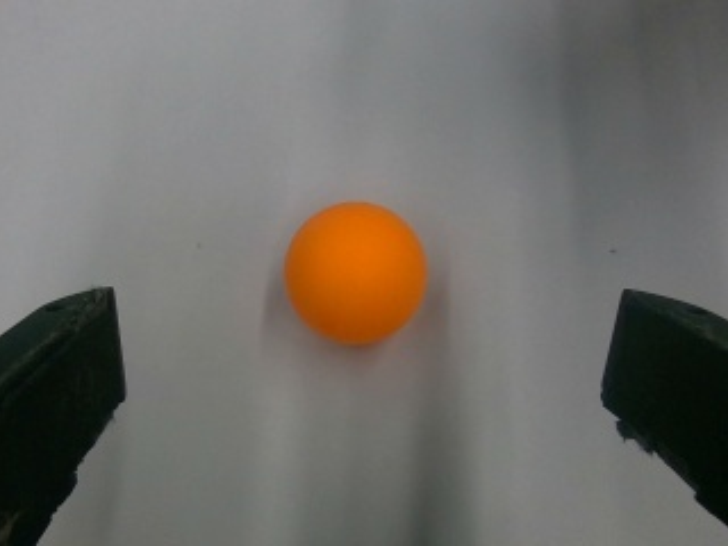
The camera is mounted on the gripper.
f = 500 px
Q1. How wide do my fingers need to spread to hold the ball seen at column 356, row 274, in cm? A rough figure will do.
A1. 4

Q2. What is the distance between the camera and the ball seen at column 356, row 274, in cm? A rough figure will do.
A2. 13

